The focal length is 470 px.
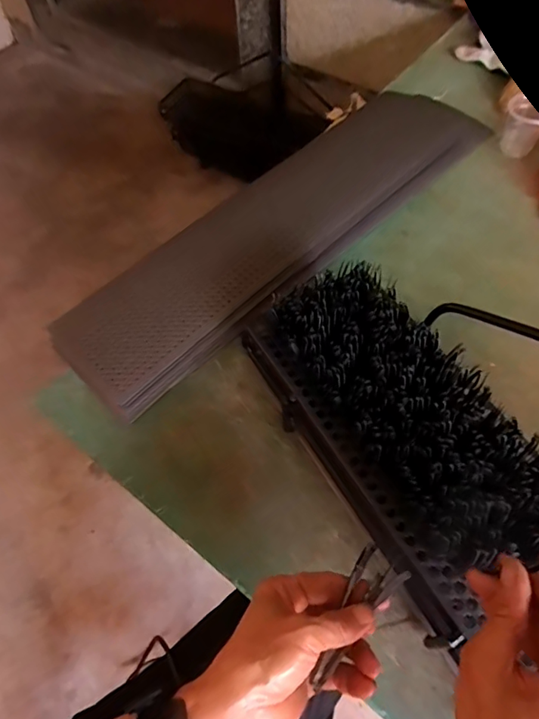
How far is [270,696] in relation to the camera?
0.874 feet

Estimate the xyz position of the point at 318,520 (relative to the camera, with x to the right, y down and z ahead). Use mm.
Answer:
(45, 148, 436)

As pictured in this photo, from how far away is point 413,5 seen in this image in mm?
1035

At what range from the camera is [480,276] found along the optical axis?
59.0cm

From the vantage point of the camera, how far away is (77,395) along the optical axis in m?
0.494

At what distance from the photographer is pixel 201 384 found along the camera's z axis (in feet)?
1.652

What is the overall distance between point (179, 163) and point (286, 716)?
1.601 metres

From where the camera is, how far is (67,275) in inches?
61.39

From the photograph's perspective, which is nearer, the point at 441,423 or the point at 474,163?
the point at 441,423

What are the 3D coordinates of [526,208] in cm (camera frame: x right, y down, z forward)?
(34.4, -20.2, 63.5)

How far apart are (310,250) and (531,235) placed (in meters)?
0.293

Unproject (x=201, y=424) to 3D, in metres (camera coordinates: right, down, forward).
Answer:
(-0.069, 0.066, 0.480)

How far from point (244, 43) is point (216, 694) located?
5.234ft

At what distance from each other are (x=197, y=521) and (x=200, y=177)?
1444mm

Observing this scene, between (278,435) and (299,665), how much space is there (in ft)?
0.741

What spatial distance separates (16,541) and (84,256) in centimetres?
92.5

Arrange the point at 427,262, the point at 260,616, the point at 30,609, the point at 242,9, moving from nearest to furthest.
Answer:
the point at 260,616, the point at 427,262, the point at 30,609, the point at 242,9

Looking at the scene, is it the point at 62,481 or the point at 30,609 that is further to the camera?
the point at 62,481

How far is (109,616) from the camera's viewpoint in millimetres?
905

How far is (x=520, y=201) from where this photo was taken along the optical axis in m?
0.644

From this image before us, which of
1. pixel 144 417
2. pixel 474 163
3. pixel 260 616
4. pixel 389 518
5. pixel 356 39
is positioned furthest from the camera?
pixel 356 39

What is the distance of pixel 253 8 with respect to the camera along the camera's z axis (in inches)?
52.37

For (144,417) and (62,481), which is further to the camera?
(62,481)
